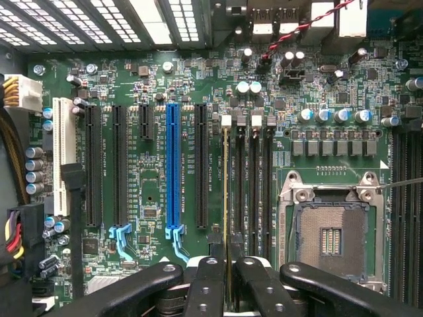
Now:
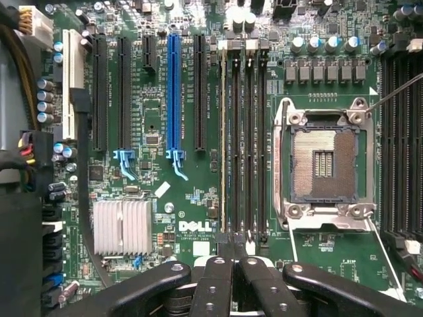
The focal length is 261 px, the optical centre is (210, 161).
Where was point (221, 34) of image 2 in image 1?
[224, 100]
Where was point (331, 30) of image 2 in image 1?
[341, 98]
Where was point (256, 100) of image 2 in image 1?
[261, 172]
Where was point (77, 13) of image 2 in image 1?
[68, 79]
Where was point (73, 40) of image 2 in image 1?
[64, 109]
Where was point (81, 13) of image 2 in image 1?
[73, 78]
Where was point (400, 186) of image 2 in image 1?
[411, 266]
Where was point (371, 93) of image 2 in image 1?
[381, 167]
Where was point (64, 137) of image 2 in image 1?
[55, 213]
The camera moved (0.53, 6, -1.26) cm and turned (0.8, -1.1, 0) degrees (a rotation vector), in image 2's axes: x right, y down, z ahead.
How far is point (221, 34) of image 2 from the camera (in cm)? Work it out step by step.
Same point in image 1: (224, 100)
Lens distortion: small
With the camera's turn undone = (224, 100) rotated by (-0.8, 1.1, 0) degrees = (229, 104)
Shift in y = 104 - 34 = 70 px
Pixels from centre = 104 - 161 = -57 px
Depth = (focal length * move down - pixels from centre * move ahead) / shift = (261 * 6 - (-57) * (-1.26)) / 70 = (1566 - 71.82) / 70 = 1494.18 / 70 = 21.3 cm
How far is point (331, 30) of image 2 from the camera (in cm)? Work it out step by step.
Same point in image 1: (341, 98)
Lens distortion: small
With the camera's turn undone = (341, 98) rotated by (-0.8, 1.1, 0) degrees = (347, 101)
Shift in y = 101 - 30 = 71 px
Pixels from centre = 101 - 161 = -60 px
Depth = (focal length * move down - pixels from centre * move ahead) / shift = (261 * 6 - (-60) * (-1.26)) / 71 = (1566 - 75.6) / 71 = 1490.4 / 71 = 21.0 cm
